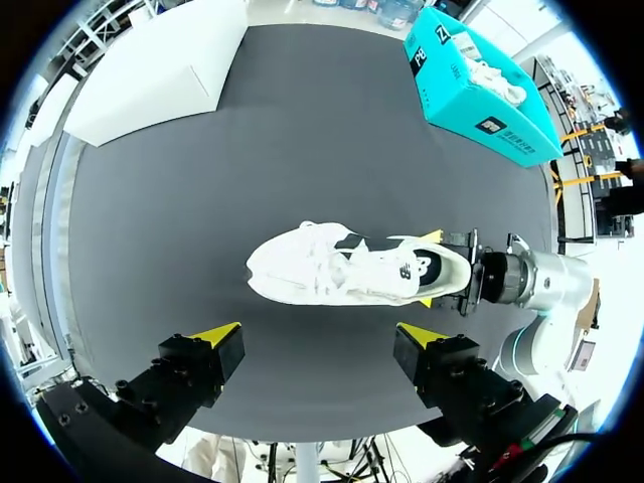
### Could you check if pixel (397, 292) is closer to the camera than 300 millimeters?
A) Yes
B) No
A) Yes

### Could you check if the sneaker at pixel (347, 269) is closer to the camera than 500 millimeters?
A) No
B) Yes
B) Yes

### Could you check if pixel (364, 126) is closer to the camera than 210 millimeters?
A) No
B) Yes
A) No

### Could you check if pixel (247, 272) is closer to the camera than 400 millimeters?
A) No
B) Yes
B) Yes

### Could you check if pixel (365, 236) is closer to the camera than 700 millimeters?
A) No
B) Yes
B) Yes

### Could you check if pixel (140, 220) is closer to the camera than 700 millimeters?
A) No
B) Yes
B) Yes

